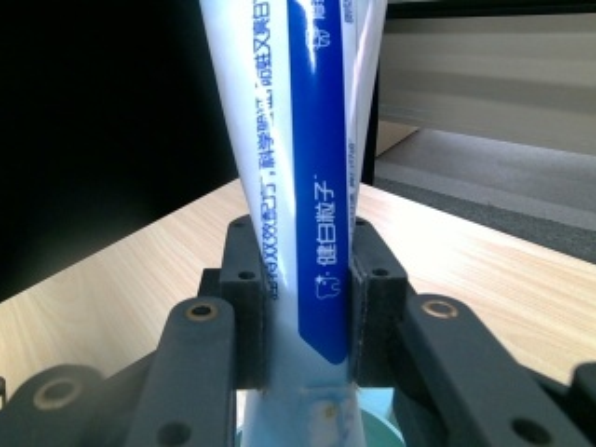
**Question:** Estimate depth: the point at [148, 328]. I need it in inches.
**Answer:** 14.3 in

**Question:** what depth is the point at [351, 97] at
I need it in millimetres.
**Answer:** 85 mm

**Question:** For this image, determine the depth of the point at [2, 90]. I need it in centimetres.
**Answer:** 54.5 cm

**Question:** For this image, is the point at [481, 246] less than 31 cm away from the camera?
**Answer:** nope

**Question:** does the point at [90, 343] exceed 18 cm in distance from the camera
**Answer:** yep

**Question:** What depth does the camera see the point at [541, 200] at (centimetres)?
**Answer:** 155.4 cm

